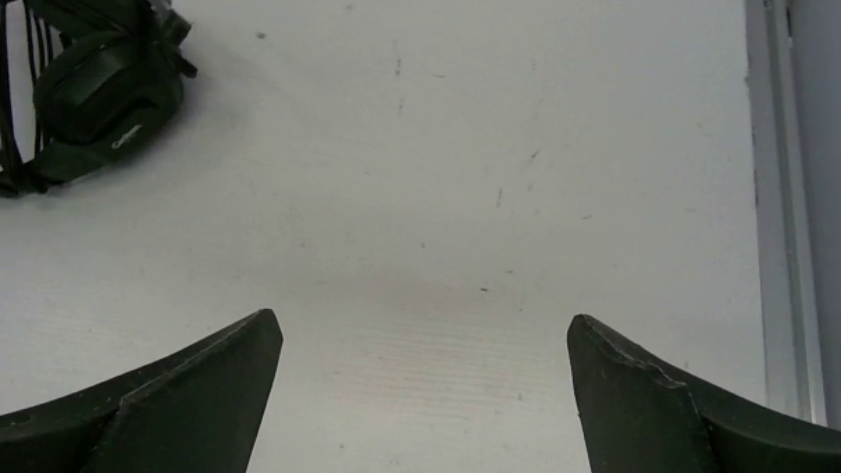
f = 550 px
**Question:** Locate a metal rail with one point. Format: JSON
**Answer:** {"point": [779, 189]}

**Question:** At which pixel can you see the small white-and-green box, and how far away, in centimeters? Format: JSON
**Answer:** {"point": null, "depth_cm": null}

